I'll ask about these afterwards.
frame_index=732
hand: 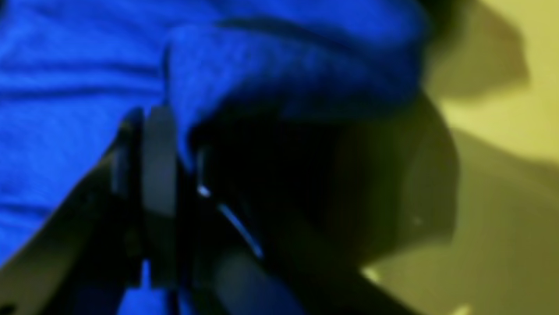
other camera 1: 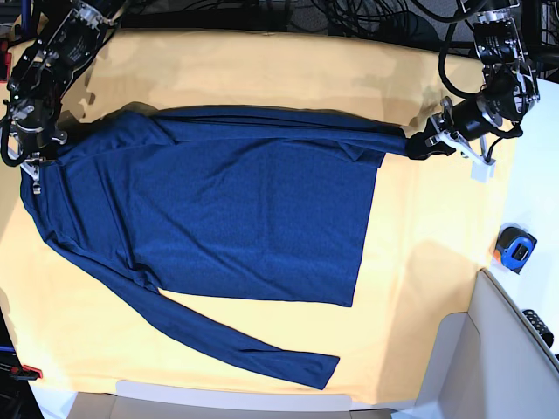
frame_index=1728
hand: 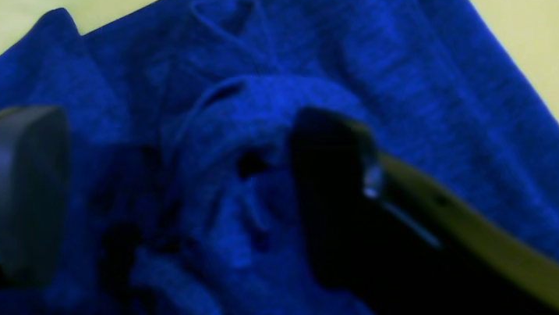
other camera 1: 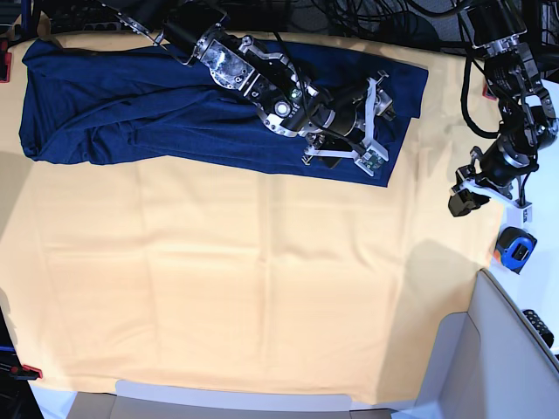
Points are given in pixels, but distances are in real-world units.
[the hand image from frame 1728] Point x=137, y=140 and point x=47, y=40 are 6.2 centimetres apart.
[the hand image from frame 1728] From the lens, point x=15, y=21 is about 17.3 centimetres away.
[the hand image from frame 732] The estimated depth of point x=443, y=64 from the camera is 15.3 centimetres.
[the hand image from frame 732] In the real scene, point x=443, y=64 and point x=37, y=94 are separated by 21.2 centimetres, point to point.
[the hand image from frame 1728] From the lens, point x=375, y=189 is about 7.7 centimetres away.
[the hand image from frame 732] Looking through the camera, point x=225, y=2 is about 17.1 centimetres away.
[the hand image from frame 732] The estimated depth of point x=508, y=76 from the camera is 15.0 centimetres.
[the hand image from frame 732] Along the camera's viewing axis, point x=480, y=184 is 15.5 centimetres out.
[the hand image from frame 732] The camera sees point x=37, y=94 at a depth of 23.2 centimetres.
